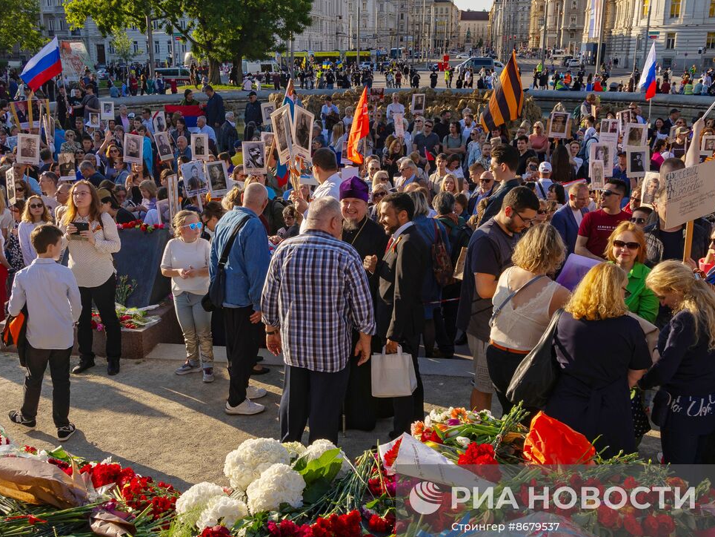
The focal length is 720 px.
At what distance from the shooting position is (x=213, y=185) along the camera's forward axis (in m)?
10.3

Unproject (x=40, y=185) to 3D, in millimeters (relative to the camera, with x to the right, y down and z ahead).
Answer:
(-4491, -1180, 10519)

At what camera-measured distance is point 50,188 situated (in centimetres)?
992

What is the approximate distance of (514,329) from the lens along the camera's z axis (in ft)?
14.9

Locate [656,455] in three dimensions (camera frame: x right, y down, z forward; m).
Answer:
(2.23, 1.39, 5.22)

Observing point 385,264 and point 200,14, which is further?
point 200,14

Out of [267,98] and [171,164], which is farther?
[267,98]

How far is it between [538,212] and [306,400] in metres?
2.15

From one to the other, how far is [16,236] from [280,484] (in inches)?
245

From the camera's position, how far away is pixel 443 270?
602cm

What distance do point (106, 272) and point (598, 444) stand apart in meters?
4.71

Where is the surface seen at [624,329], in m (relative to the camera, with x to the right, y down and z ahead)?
(1.41, 0.32, 3.74)

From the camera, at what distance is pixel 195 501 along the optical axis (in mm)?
3306

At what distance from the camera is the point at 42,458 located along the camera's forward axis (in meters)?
3.87

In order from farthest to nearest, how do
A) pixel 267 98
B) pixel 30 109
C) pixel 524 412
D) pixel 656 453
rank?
pixel 267 98 → pixel 30 109 → pixel 656 453 → pixel 524 412

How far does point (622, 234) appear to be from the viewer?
5.15m

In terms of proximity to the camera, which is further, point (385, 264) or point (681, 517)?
point (385, 264)

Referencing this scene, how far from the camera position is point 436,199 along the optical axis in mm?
7033

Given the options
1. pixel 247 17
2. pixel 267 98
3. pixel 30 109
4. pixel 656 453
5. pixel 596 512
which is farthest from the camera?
pixel 247 17

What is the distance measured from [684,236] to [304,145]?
15.8ft

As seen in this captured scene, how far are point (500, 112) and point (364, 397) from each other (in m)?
9.42

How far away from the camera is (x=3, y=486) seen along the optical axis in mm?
3606

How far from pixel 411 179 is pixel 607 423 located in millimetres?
6343
